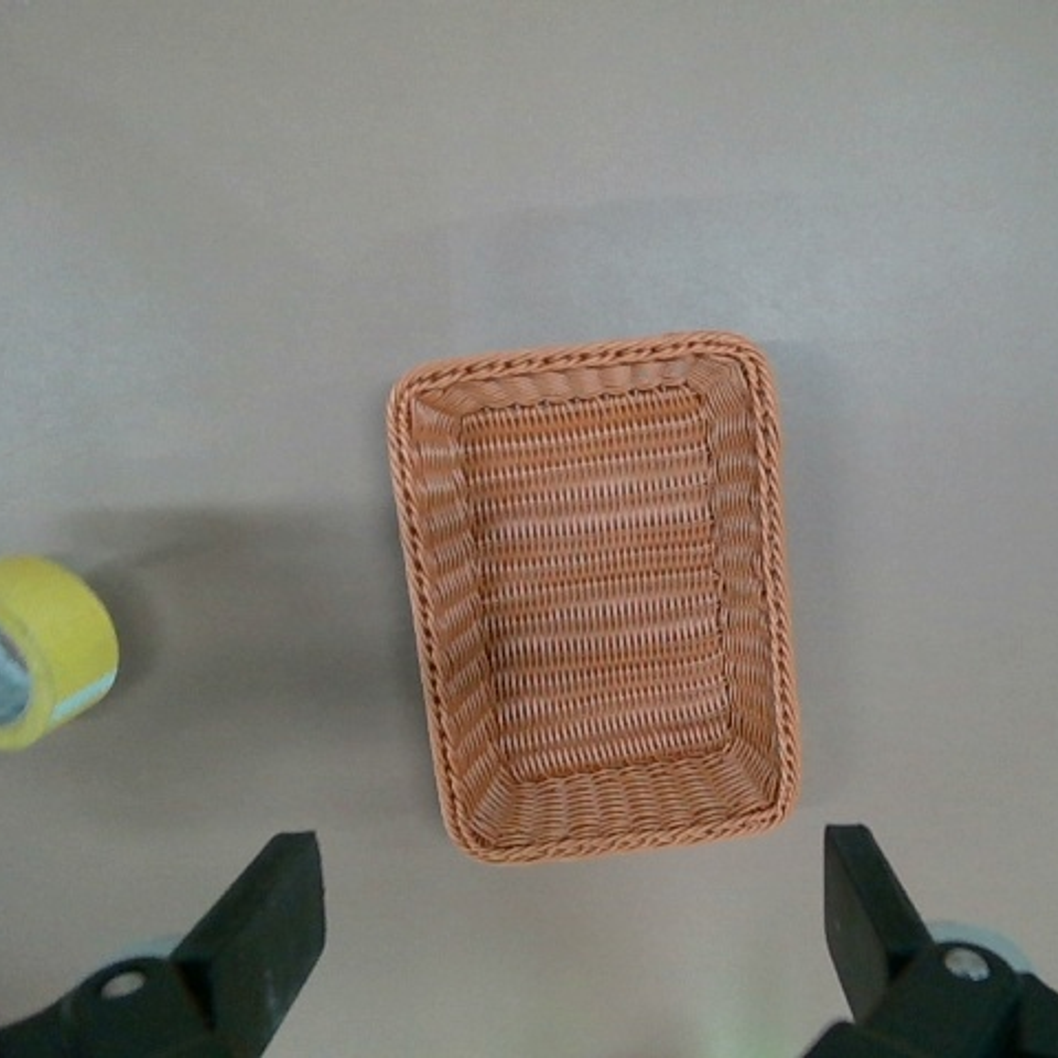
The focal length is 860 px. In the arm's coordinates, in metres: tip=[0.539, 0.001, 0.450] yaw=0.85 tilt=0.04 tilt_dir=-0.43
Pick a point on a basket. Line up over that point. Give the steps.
Basket: at (589, 494)
Going straight down, the gripper lands at: (603, 522)
Error right in the image ≈ -0.009 m
Error up in the image ≈ 0.020 m
Image right, in the arm's axes = (cos(yaw), sin(yaw)) = (cos(0.85), sin(0.85)) = (0.660, 0.751)
Image up, in the arm's axes = (-sin(yaw), cos(yaw)) = (-0.751, 0.660)
Move = error right * image right + error up * image up = -0.009 * (0.660, 0.751) + 0.020 * (-0.751, 0.660) = (-0.021, 0.006) m
New position = tip + move = (0.539, 0.001) + (-0.021, 0.006) = (0.518, 0.007) m
Distance to move = sqrt((-0.021)^2 + 0.006^2) = 0.022 m
Lined up before the move (within 0.02 m)? 0.022 >= 0.02, so no
